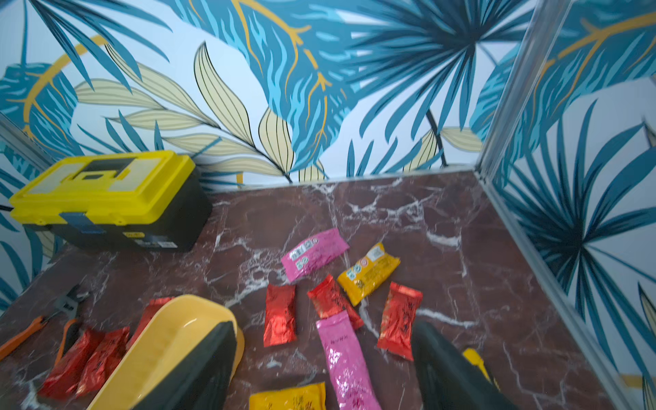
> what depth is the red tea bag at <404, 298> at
33.4 cm
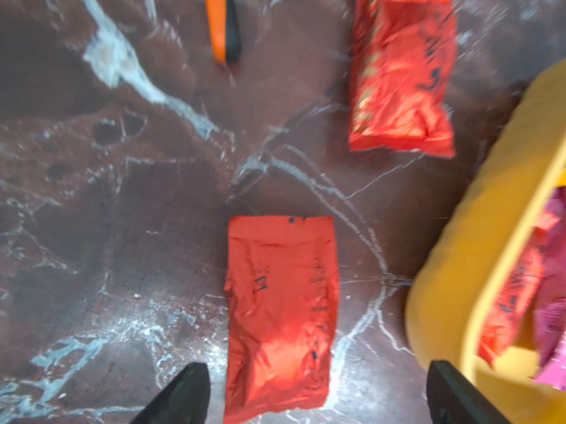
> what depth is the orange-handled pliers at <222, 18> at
13.2 cm
